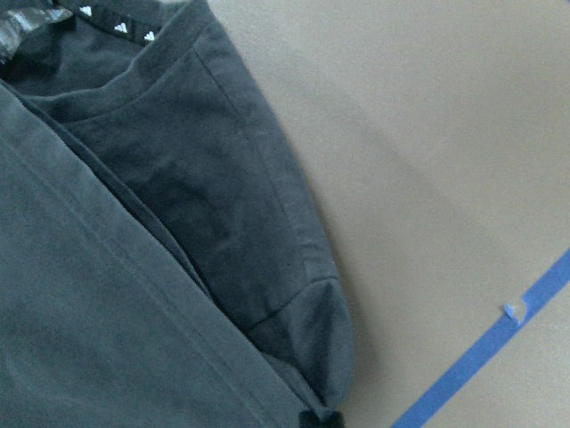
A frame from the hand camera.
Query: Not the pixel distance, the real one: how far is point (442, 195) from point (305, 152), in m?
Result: 0.070 m
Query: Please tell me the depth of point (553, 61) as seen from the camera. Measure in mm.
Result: 193 mm
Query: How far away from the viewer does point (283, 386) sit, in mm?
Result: 162 mm
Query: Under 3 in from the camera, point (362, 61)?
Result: no
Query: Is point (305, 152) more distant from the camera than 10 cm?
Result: yes
